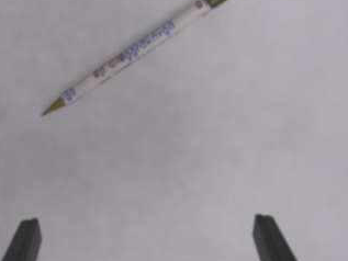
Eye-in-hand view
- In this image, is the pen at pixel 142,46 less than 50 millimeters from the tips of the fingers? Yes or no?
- no
